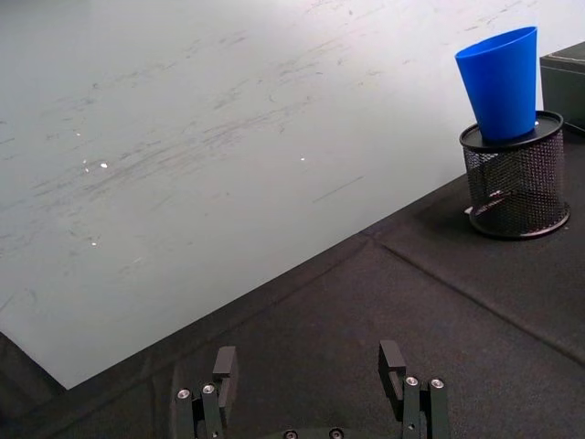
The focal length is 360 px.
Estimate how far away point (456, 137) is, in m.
0.795
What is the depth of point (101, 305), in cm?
67.4
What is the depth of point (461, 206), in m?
0.431
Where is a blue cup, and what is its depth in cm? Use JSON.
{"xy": [496, 66], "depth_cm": 29.2}
